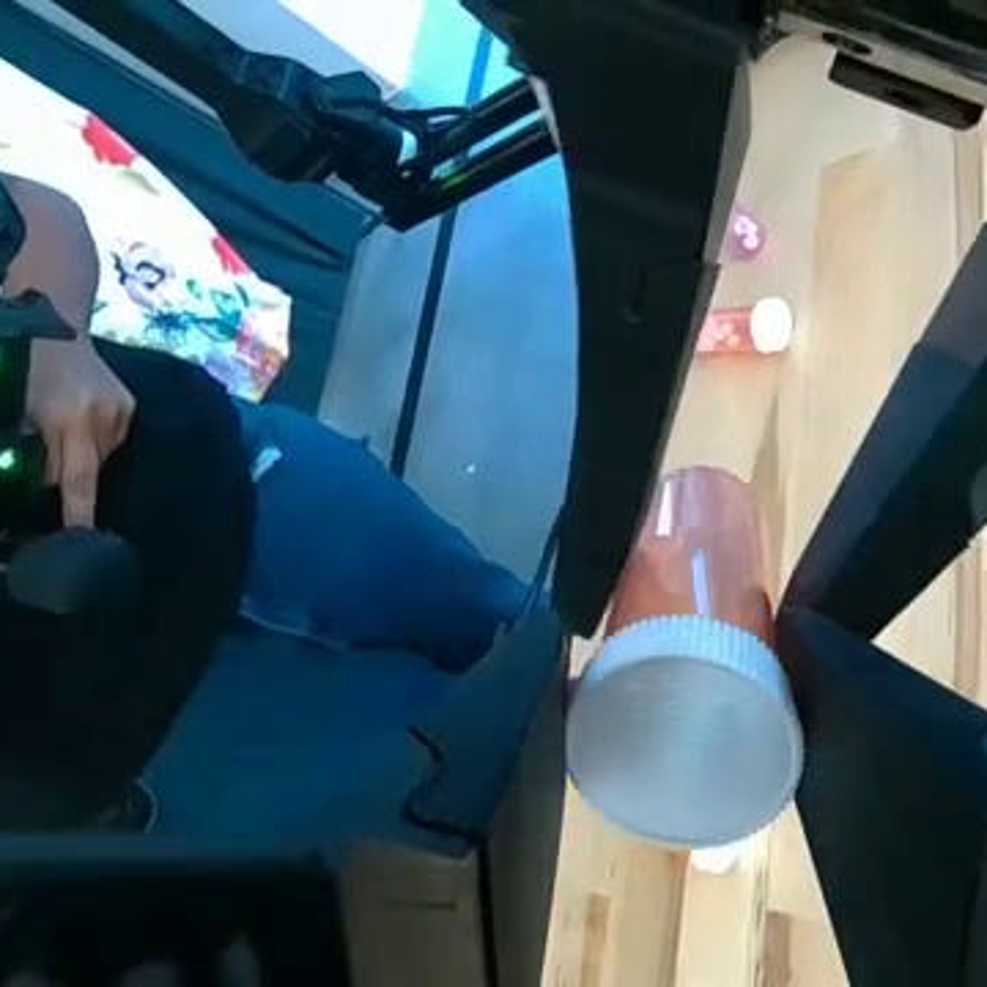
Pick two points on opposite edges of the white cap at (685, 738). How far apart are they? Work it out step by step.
Real size ~ 2.6 cm
Opposite edges: (685, 615), (685, 845)
Apparent size = 845 - 615 = 230 px
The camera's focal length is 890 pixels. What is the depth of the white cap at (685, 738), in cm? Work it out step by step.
Depth = focal length * real size / apparent size = 890 * 2.6 / 230 = 10.1 cm
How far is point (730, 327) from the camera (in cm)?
47.4
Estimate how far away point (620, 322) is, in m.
0.10
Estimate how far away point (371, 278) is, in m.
2.55
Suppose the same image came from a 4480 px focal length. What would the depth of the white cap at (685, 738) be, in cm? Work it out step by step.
Depth = focal length * real size / apparent size = 4480 * 2.6 / 230 = 50.6 cm
